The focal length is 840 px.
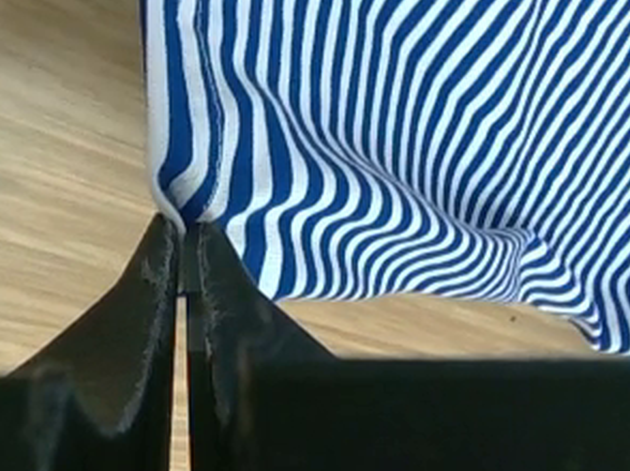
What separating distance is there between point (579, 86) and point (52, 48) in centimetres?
17.2

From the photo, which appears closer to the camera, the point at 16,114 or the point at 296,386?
the point at 296,386

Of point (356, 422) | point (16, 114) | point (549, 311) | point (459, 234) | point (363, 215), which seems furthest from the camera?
point (549, 311)

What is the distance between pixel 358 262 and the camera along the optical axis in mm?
240

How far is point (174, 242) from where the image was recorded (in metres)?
0.130

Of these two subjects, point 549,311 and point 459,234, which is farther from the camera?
point 549,311

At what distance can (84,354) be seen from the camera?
8.5 cm

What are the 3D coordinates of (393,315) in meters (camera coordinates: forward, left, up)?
(0.300, -0.026, -0.027)

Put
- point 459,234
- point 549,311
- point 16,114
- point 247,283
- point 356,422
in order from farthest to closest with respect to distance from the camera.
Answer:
point 549,311 → point 459,234 → point 16,114 → point 247,283 → point 356,422

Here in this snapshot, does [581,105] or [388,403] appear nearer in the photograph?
[388,403]

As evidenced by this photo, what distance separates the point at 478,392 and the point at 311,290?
0.195 meters

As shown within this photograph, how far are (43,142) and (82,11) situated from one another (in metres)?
0.032

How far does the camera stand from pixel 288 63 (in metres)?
0.206

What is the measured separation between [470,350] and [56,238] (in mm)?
188

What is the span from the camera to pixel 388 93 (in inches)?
9.07

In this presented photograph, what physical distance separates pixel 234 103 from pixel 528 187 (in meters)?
0.129

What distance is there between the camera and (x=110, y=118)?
0.193 metres

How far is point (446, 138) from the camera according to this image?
0.829 feet

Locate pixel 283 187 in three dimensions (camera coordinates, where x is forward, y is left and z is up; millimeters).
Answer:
(205, 8, 12)

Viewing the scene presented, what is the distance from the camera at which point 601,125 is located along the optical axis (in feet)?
0.959

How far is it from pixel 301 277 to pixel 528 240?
0.355ft

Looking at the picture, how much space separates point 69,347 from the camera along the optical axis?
0.287 feet

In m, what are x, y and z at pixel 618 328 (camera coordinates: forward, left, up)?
(0.360, -0.120, -0.036)
